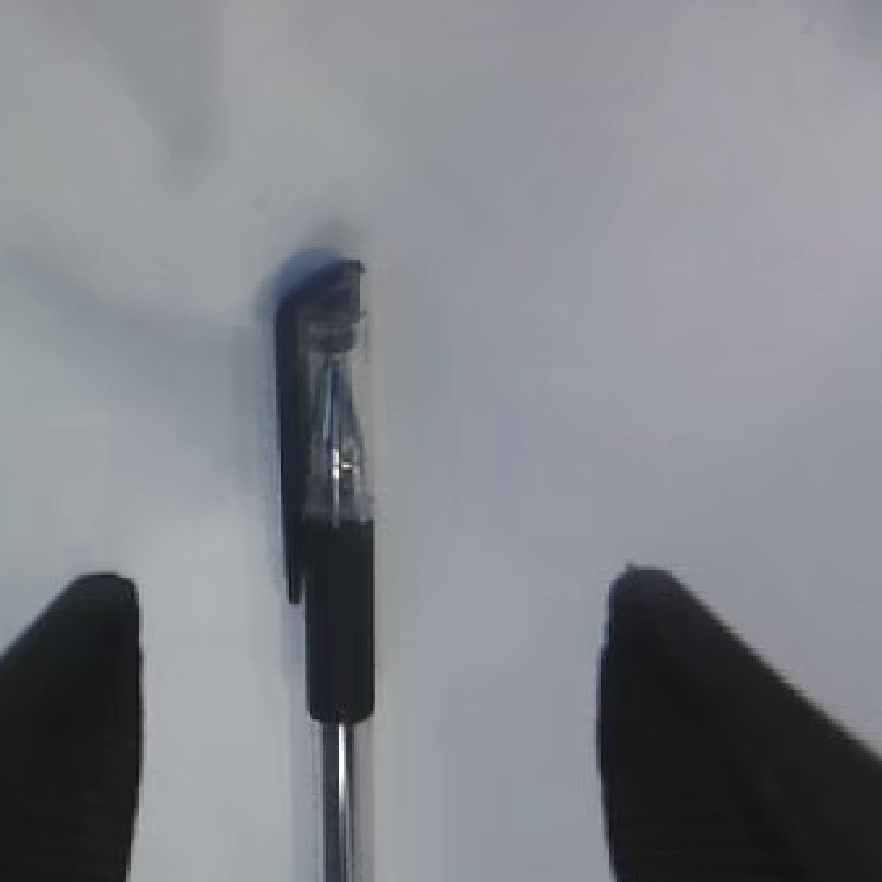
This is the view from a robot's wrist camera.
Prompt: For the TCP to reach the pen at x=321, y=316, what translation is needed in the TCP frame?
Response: 0.6 centimetres left / 1.1 centimetres up / 6.2 centimetres forward

